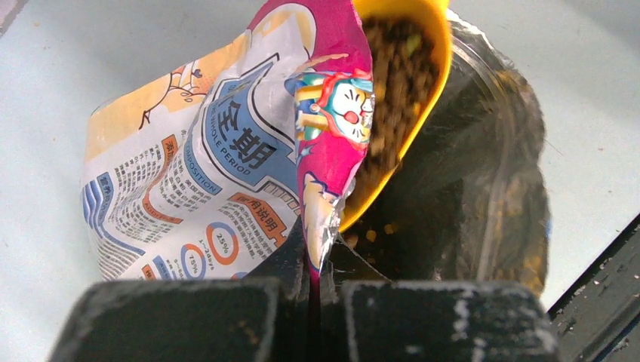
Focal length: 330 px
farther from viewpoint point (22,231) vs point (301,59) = point (22,231)
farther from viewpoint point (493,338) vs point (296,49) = point (296,49)
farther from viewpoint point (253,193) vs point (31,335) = point (31,335)
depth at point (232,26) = 15 inches
